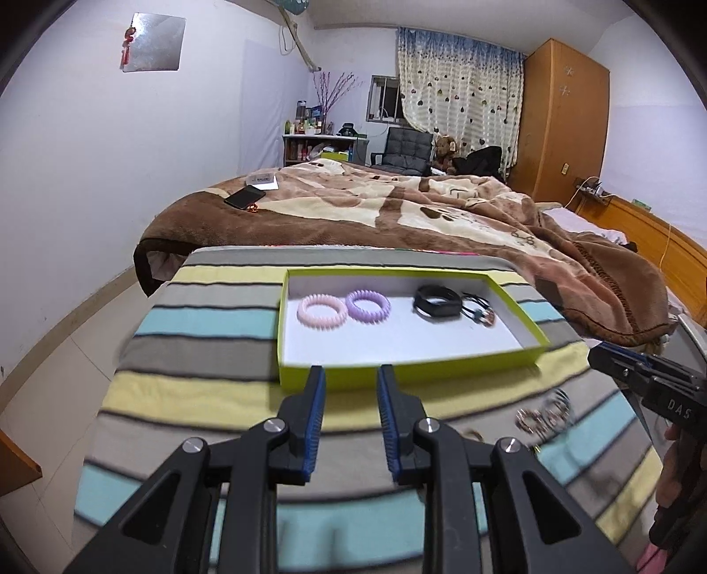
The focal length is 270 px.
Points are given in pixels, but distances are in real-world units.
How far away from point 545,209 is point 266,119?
91.05 inches

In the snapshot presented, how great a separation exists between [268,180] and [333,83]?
2.19 meters

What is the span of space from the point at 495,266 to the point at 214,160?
1824mm

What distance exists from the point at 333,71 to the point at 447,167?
5.204 ft

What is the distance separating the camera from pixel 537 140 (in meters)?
1.42

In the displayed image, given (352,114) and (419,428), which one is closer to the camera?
(419,428)

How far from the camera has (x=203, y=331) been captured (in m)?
0.25

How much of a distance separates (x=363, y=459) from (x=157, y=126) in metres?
1.69

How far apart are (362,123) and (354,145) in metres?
0.41

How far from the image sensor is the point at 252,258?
1.278 feet

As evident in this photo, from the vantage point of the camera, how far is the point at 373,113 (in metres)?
2.27

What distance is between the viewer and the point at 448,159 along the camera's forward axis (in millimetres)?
2112

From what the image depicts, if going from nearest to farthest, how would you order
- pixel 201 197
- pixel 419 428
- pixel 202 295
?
pixel 419 428, pixel 202 295, pixel 201 197

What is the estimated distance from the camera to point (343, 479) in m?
0.15

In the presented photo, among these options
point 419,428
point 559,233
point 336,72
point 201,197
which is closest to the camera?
point 419,428

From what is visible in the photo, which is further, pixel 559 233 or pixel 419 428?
pixel 559 233

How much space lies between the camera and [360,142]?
7.366 feet

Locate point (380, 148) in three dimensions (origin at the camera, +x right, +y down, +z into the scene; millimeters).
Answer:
(311, -1557, 2399)

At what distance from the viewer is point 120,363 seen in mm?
195

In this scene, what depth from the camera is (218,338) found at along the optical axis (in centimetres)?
24.7

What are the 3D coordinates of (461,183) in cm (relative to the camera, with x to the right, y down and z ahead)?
(61.3, -65.7, 130.3)

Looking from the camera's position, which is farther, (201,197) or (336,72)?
(336,72)

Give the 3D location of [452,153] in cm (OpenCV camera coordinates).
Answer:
(93.9, -136.6, 207.7)
